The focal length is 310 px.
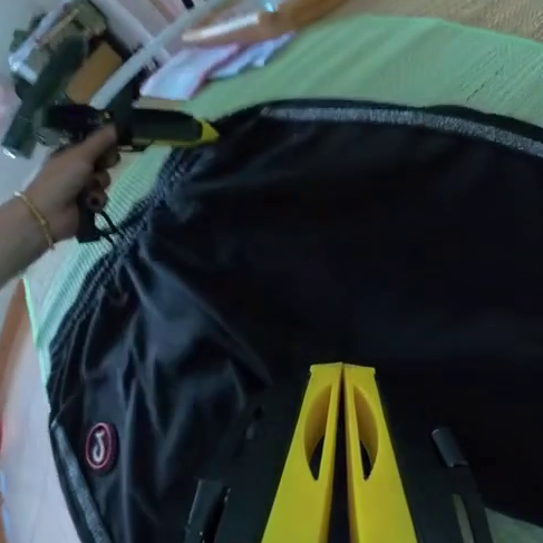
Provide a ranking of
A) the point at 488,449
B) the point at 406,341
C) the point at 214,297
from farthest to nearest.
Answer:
the point at 214,297 → the point at 406,341 → the point at 488,449

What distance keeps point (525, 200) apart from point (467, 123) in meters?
0.101

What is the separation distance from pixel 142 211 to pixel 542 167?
0.480 meters

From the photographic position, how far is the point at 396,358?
184 millimetres

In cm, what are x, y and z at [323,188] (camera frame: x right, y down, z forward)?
(4.4, -7.6, 28.7)

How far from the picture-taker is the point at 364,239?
0.244 m

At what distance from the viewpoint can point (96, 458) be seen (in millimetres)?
291

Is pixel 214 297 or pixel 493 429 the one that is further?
pixel 214 297

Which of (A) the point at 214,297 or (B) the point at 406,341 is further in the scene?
(A) the point at 214,297

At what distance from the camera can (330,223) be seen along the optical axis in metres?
0.266

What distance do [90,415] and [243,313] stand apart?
0.807ft

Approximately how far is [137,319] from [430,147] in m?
0.337

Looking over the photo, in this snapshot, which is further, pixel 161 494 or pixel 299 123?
pixel 299 123

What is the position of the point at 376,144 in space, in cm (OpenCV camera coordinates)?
(9.1, -12.5, 28.7)

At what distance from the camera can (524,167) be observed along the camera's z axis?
0.207 meters

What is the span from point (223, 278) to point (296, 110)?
0.225 m

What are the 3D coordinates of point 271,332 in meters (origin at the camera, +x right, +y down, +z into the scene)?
(0.000, 0.046, 0.241)

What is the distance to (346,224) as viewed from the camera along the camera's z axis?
0.846 feet

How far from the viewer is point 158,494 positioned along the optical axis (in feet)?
0.748

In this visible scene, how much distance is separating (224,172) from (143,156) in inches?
12.62

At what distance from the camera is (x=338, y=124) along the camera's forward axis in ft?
1.071

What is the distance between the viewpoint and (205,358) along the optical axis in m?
0.262

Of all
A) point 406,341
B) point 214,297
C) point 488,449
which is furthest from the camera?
point 214,297
